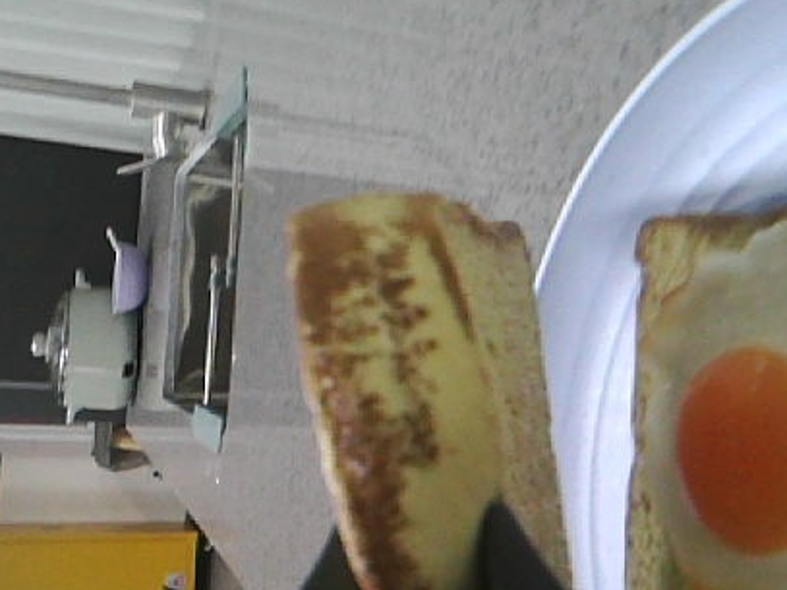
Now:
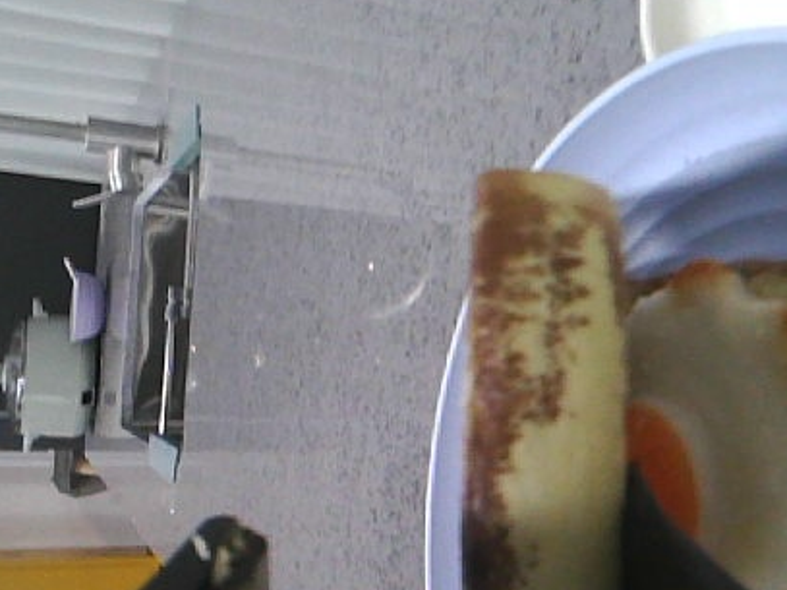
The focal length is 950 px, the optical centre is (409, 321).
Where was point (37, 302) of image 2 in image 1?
[80, 273]
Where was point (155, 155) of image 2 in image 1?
[200, 121]
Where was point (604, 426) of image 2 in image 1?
moved
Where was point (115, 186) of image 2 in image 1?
[158, 153]
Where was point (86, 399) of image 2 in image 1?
[128, 371]
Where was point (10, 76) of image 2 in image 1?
[55, 46]
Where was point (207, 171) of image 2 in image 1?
[252, 138]
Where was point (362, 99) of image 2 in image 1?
[422, 51]
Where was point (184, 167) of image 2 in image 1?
[229, 133]
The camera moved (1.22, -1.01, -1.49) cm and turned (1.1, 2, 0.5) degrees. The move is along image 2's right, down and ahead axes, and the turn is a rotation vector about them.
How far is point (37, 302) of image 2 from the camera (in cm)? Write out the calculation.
Same point in image 1: (80, 273)
Lens distortion: small
Corrected for the turn = (80, 273) rotated by (-1.1, -2, -0.5) degrees = (42, 294)
Shift in y = 294 − 302 = -8 px, too small to triangulate
Depth ≈ 186.8 cm
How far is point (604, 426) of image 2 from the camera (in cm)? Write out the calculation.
Same point in image 1: it moved, so can't triangulate
Depth ≈ 10.5 cm
